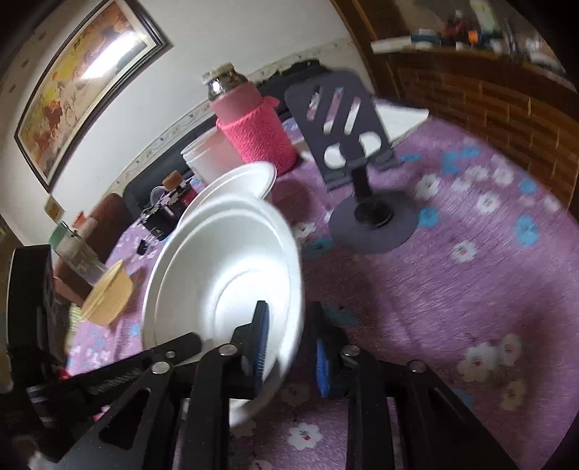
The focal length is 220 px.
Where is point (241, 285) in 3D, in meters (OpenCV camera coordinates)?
(-0.034, 0.028, 0.167)

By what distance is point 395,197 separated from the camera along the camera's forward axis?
0.618ft

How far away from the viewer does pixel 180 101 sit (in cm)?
123.4

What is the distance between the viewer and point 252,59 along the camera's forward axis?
1124 millimetres

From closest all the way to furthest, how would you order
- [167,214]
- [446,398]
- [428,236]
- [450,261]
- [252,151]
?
[446,398] < [450,261] < [428,236] < [252,151] < [167,214]

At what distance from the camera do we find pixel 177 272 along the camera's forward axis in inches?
6.70

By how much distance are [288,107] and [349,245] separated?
11.9 centimetres

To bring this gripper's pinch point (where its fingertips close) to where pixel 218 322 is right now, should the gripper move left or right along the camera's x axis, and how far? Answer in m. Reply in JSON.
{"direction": "left", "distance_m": 0.053}

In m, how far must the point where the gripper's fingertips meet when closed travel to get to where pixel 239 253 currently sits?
0.066

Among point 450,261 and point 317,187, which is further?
point 317,187

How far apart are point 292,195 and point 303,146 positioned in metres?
0.120

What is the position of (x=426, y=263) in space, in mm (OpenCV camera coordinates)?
(100, 10, 135)

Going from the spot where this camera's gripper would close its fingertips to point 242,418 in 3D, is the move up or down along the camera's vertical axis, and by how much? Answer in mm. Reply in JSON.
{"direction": "down", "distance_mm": 36}

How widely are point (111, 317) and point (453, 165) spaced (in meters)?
0.505

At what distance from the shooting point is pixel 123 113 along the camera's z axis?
3.776 feet

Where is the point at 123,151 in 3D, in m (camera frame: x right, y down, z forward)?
(-1.352, -0.821, 1.354)

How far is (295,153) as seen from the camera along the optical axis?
0.317 meters

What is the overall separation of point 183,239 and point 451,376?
218mm

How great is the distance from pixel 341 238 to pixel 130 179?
2.016 meters

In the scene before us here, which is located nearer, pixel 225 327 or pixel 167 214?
pixel 225 327

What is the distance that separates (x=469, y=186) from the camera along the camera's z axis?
0.139 m

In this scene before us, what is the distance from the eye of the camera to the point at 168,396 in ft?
0.170

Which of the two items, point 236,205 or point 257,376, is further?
point 236,205

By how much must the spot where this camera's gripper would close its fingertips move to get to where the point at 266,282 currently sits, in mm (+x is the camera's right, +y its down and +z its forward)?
(-15, -13, 25)

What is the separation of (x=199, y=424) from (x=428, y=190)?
0.222 m

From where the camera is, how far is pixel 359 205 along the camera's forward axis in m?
0.198

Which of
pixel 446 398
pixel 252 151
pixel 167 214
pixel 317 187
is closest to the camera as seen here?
pixel 446 398
